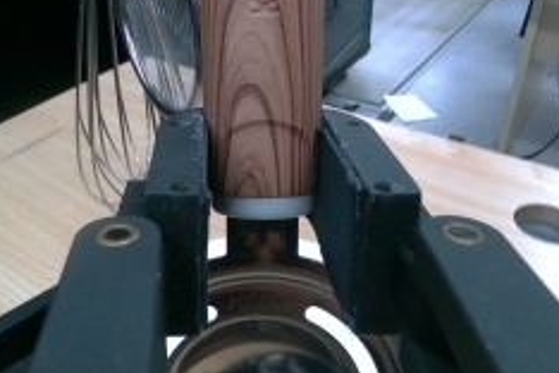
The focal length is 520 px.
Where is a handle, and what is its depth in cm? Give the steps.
Location: (259, 32)
Edge pixels: (201, 35), (323, 35)
Size in pixels = 323 - 201 = 122 px
Actual size: about 2.3 cm
Depth = focal length * actual size / size in pixels = 520 * 2.3 / 122 = 9.8 cm
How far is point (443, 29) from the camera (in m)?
2.45
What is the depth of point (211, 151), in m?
0.10
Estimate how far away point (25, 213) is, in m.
0.46
